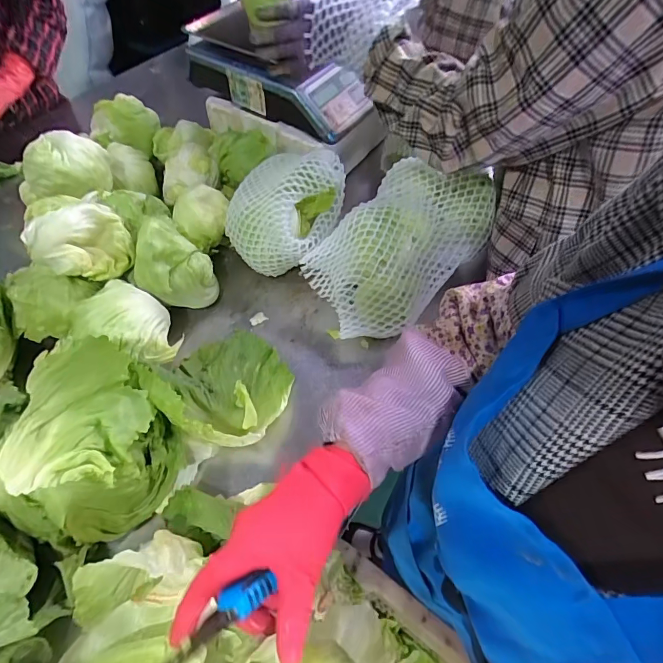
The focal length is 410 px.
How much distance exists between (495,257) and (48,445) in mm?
626

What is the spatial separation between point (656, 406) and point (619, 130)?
0.43 meters

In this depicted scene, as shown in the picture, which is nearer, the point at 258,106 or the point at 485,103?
the point at 485,103

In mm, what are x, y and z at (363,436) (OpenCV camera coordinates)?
(24, 79, 309)

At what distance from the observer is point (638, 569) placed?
19.2cm

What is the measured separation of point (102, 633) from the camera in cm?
41.3

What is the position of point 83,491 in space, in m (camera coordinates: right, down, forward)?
(-0.251, 0.162, 0.415)

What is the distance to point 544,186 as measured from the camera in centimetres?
57.0

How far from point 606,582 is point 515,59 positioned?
1.676 feet

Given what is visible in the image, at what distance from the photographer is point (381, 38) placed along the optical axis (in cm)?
61.3

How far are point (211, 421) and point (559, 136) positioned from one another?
0.58 m

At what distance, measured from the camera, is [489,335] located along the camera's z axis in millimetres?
350

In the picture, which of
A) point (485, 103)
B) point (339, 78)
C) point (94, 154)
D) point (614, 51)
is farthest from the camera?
point (339, 78)

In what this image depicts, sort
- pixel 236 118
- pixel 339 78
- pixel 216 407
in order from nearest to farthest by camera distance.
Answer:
1. pixel 216 407
2. pixel 339 78
3. pixel 236 118

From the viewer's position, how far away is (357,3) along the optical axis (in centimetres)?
62.0

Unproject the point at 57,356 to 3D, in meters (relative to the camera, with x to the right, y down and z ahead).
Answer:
(-0.276, 0.025, 0.413)

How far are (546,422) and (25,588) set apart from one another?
0.47 m

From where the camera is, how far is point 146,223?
0.60 m

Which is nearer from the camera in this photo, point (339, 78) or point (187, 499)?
point (187, 499)

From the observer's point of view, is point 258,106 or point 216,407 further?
point 258,106

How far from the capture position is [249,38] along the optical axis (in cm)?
66.2

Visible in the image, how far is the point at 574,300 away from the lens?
0.24 meters

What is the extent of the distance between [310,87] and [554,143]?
16.54 inches
